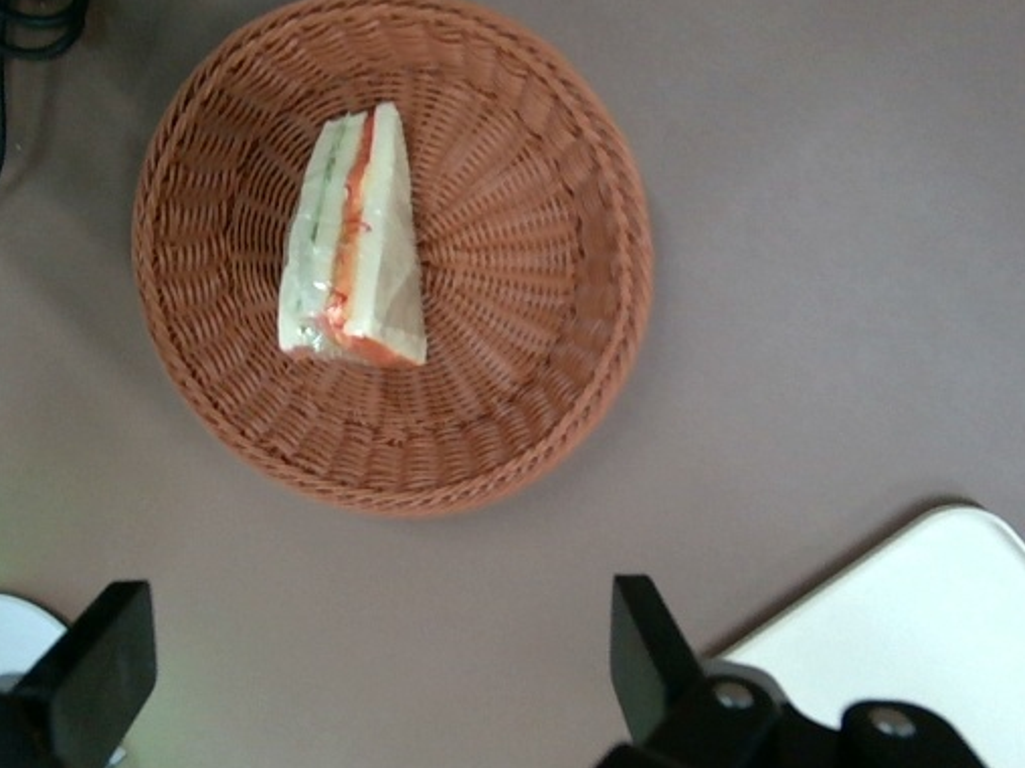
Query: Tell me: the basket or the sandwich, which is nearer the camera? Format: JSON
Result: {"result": "sandwich"}
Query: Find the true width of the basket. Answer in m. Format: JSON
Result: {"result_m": 0.288}
